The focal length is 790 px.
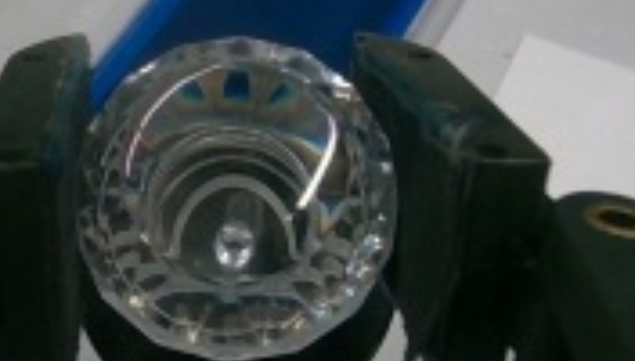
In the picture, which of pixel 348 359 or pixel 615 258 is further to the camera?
pixel 348 359

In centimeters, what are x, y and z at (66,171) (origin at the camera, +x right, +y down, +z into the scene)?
(-2.7, -0.1, 8.2)

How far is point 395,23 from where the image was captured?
0.266 meters

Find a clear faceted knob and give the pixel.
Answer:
(236, 200)

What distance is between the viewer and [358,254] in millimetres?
93

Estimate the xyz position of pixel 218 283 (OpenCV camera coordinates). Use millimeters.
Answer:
(-12, 12, 89)

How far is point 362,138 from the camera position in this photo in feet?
0.314

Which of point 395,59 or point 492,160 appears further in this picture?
point 395,59

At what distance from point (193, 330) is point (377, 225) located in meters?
0.025

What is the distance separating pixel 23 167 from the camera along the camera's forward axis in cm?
7.6

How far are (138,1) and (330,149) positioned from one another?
217 mm

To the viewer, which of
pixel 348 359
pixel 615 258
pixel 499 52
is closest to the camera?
pixel 615 258

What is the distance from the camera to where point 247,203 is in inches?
3.65

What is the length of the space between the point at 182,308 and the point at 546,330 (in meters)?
0.038

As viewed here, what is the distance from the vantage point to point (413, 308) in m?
0.097

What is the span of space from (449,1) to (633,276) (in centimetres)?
22.8

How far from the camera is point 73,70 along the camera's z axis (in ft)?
0.323

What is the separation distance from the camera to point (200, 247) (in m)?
0.090
